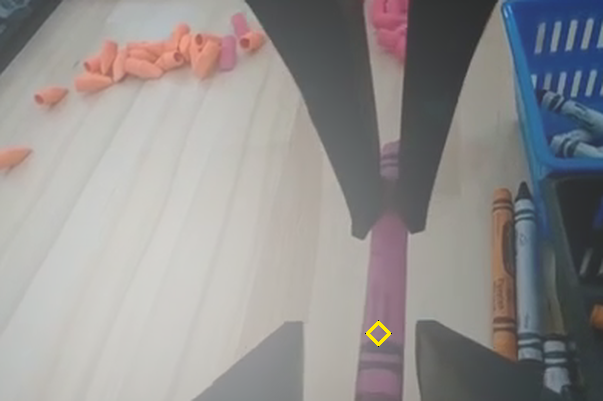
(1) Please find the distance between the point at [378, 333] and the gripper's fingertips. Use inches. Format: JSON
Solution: {"result_in": 0.8}
